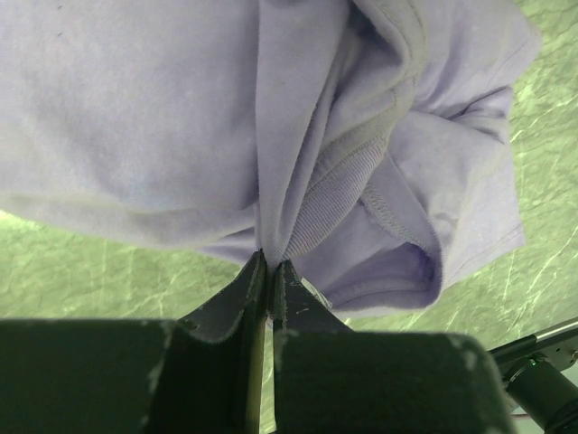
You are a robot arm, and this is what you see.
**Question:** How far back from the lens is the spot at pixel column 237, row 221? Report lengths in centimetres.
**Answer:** 20

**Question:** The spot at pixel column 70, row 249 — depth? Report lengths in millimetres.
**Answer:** 203

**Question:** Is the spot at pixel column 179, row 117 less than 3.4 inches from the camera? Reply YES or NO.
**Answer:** NO

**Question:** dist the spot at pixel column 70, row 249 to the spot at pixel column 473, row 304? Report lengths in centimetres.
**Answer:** 36

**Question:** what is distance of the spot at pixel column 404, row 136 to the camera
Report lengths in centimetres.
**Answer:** 22

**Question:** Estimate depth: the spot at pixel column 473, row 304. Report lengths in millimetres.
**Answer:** 355

